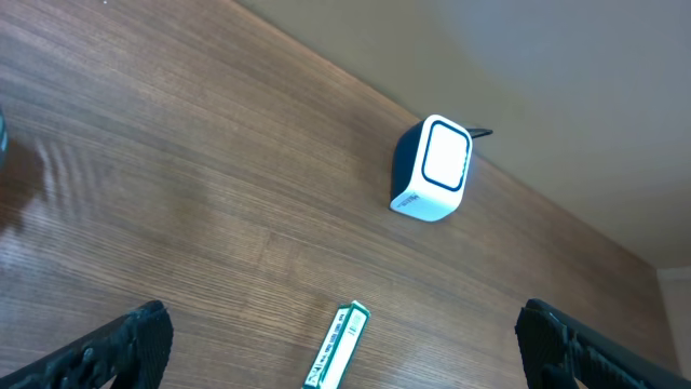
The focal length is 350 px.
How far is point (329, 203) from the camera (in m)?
0.44
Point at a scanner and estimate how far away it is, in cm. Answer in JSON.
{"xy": [433, 168], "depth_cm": 45.0}
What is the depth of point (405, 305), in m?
0.44
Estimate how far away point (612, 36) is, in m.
0.42
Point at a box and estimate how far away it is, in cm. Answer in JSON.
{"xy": [337, 348], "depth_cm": 34.5}
